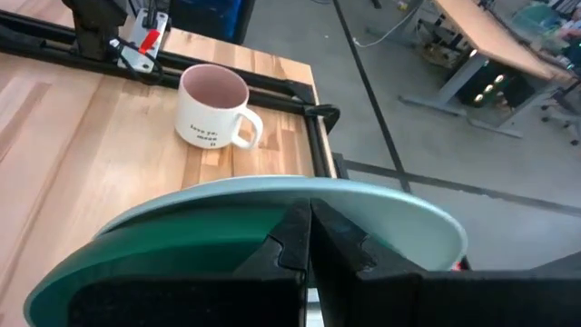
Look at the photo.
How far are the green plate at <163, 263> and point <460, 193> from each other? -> ~231.4 cm
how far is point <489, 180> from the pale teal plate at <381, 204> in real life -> ~265.2 cm
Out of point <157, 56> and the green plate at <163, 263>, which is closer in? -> the green plate at <163, 263>
